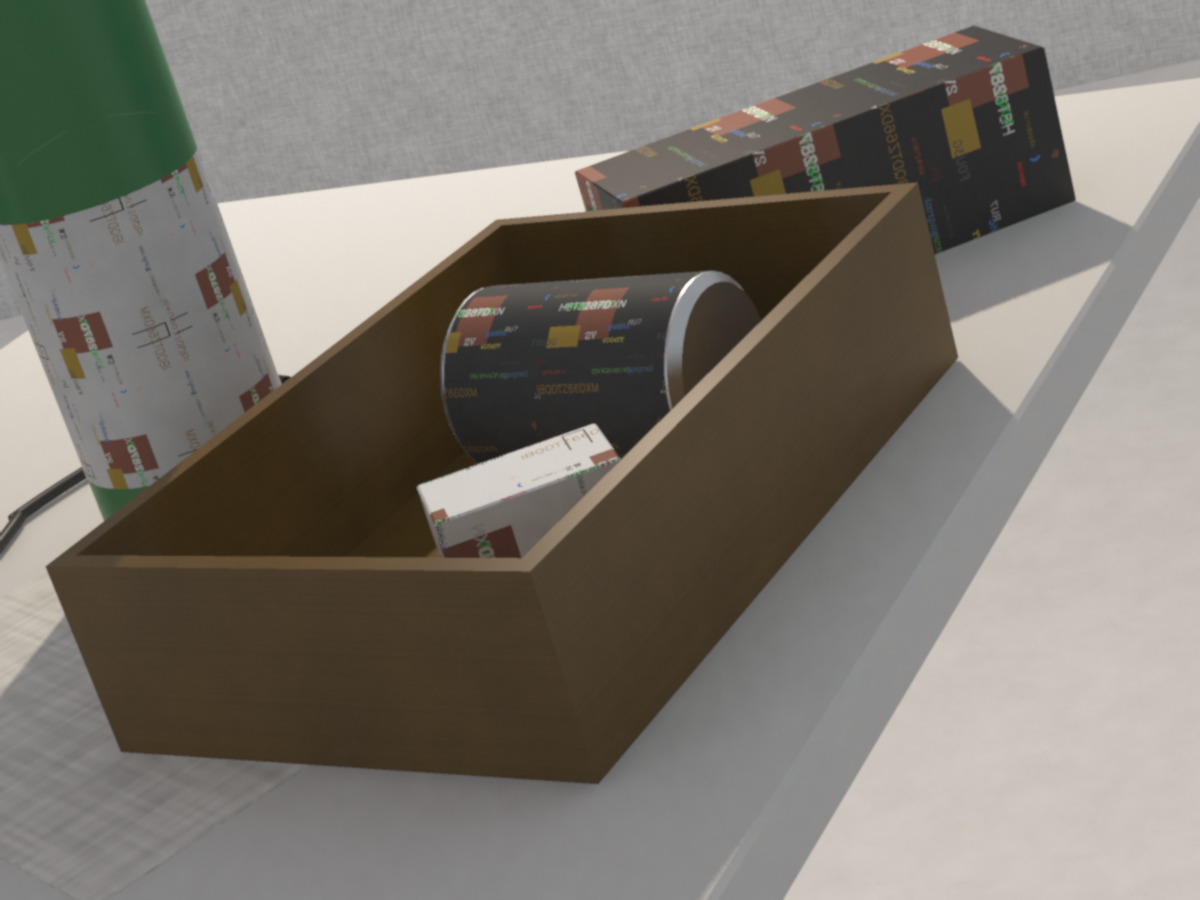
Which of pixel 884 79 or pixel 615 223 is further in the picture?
pixel 884 79

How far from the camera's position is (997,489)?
0.880 metres

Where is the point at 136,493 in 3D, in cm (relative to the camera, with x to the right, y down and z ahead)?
(-18.5, 1.7, 97.0)

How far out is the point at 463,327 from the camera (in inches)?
36.96

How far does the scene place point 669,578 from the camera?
77.8 cm

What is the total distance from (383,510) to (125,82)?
7.62 inches

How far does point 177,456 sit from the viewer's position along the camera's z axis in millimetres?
961

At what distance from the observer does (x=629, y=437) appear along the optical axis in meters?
0.903

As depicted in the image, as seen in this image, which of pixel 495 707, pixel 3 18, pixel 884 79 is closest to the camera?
pixel 495 707

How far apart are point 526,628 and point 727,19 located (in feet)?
12.343

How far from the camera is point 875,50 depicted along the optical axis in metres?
4.367

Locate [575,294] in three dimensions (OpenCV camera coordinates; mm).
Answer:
(-9, -59, 922)

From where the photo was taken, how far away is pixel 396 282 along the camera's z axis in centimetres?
126.1

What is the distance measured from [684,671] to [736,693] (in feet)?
0.072

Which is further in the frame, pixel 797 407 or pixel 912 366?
pixel 912 366

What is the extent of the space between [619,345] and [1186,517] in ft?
6.515

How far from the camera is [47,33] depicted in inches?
35.32
